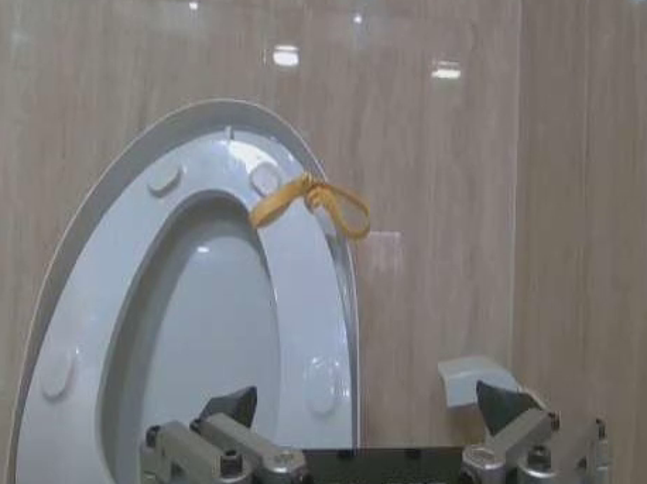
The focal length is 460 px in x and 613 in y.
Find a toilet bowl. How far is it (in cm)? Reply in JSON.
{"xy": [173, 305], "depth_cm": 58.0}
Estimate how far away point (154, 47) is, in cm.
73.4
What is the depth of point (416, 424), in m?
0.652
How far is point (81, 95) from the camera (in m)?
0.730
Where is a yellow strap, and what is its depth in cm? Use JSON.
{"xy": [321, 195], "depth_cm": 54.9}
